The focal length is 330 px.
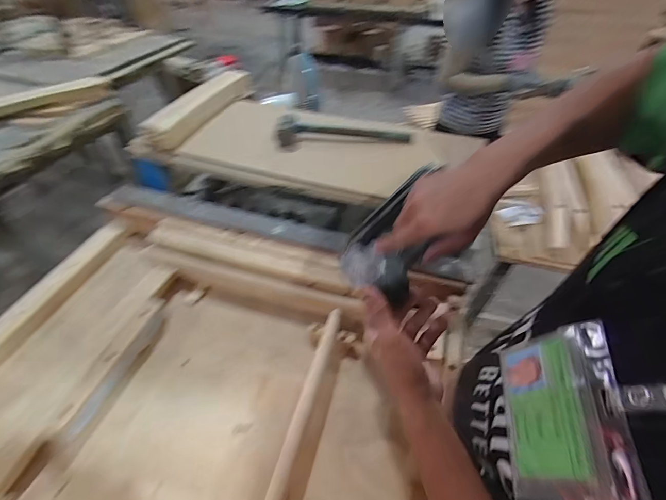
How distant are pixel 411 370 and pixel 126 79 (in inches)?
68.68

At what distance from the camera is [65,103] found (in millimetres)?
1090

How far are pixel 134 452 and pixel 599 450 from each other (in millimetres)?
537

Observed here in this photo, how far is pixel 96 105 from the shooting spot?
3.805 ft

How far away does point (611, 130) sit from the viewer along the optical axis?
38.1 cm

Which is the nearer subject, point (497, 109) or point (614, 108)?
point (614, 108)

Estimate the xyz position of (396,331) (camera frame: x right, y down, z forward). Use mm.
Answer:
(69, 88, 354)

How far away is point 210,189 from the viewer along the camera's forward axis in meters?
0.839

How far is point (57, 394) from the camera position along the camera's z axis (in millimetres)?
470

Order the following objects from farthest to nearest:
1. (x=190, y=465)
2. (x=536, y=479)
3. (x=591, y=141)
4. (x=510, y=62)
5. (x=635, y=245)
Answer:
(x=510, y=62) → (x=190, y=465) → (x=591, y=141) → (x=635, y=245) → (x=536, y=479)

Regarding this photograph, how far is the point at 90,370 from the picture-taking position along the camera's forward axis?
48.8 cm

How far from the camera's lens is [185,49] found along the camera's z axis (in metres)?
1.754

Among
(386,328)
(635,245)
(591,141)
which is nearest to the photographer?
(635,245)

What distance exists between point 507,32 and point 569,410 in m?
1.346

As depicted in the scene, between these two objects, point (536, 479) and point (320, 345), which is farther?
point (320, 345)

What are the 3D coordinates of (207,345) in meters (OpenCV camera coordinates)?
(-0.226, 0.172, 0.575)

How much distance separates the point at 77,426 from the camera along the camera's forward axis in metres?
0.447

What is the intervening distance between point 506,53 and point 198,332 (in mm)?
1361

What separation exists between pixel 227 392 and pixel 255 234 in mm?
298

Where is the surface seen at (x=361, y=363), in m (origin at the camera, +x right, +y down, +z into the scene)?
(0.049, 0.196, 0.561)

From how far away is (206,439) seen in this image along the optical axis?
47.1 cm

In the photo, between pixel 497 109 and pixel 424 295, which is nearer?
pixel 424 295

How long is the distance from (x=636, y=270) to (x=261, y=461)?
465 millimetres
